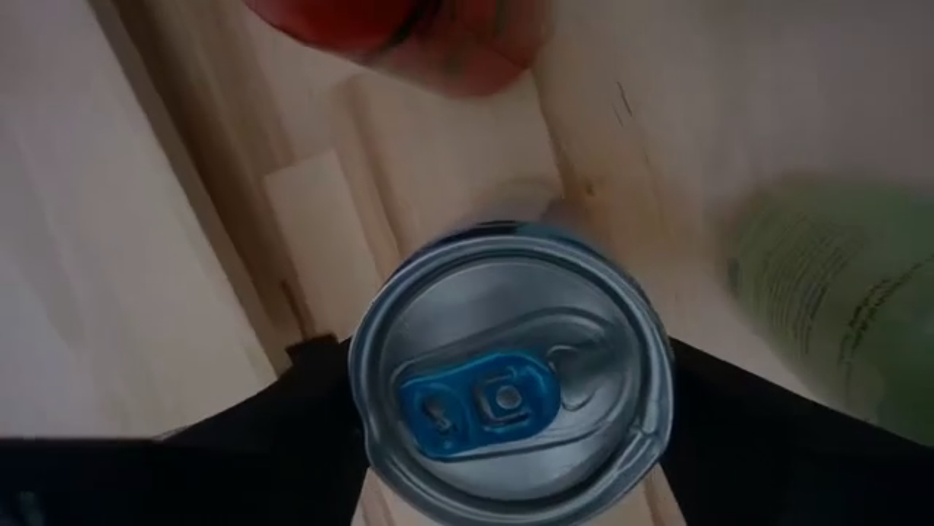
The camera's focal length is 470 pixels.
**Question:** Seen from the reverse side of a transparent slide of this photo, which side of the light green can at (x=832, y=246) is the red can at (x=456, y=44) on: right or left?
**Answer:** right

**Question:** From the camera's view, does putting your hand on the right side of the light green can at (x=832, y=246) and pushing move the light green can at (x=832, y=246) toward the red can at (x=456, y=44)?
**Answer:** yes

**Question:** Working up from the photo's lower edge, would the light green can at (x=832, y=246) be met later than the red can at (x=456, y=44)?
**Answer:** no

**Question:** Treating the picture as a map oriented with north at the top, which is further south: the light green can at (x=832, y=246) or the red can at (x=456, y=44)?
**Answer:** the light green can

